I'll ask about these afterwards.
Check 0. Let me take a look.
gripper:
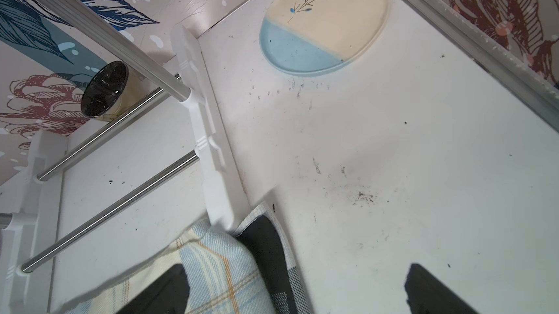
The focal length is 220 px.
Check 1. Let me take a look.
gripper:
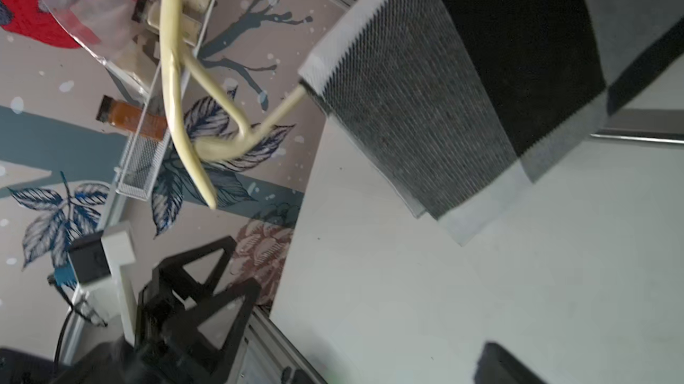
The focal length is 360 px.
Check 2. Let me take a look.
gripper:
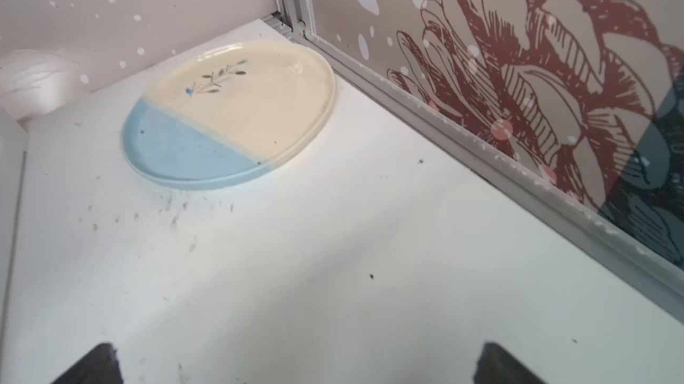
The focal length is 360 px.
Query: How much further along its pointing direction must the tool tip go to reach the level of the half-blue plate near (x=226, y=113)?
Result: 25.8 cm
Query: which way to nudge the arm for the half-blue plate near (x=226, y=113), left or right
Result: Left
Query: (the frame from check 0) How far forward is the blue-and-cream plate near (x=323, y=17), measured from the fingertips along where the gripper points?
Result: 33.8 cm
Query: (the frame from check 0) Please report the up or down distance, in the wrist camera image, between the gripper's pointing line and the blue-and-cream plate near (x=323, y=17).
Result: Up: 10.7 cm
